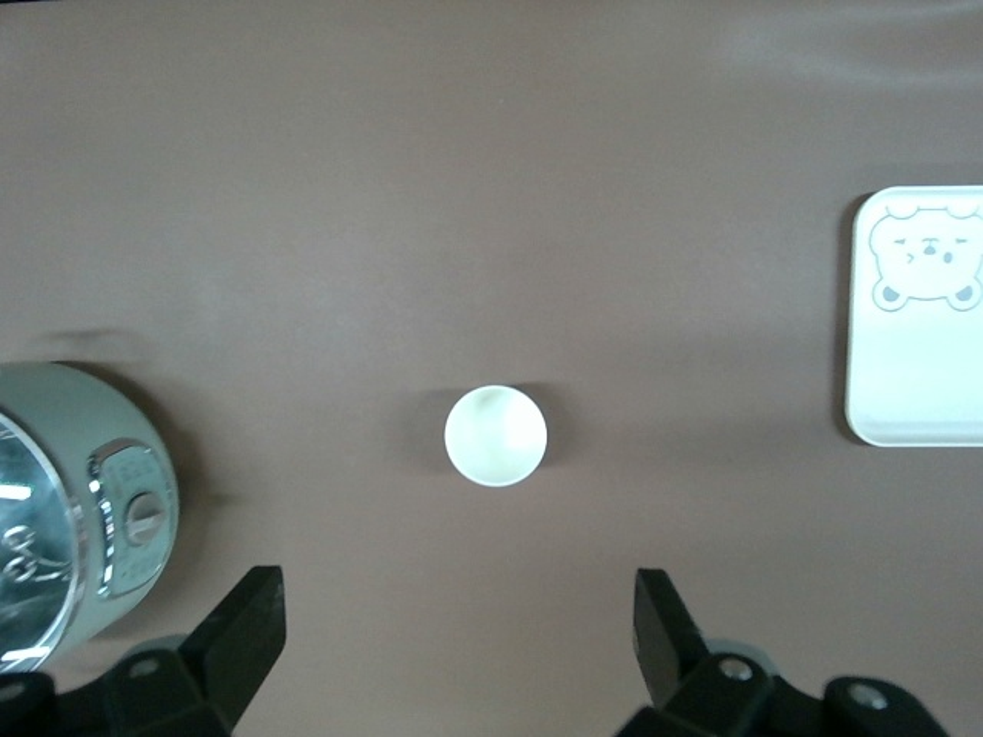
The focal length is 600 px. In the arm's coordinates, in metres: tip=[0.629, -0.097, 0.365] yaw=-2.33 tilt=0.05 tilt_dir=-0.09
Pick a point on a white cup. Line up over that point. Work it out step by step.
White cup: at (496, 426)
Spot straight below the gripper: (497, 433)
Gap right in the picture ≈ -0.001 m
Gap up in the picture ≈ 0.006 m
Picture right, in the arm's axes = (cos(yaw), sin(yaw)) = (cos(-2.33), sin(-2.33)) = (-0.688, -0.725)
Picture up, in the arm's axes = (-sin(yaw), cos(yaw)) = (0.725, -0.688)
Move = gap right × picture right + gap up × picture up = -0.001 × (-0.688, -0.725) + 0.006 × (0.725, -0.688) = (0.005, -0.003) m
Target = tip + move = (0.629, -0.097) + (0.005, -0.003) = (0.634, -0.100) m
Distance to move = √(0.005² + (-0.003)²) = 0.006 m
Lined up already (within 0.02 m)? 0.006 < 0.02, so yes
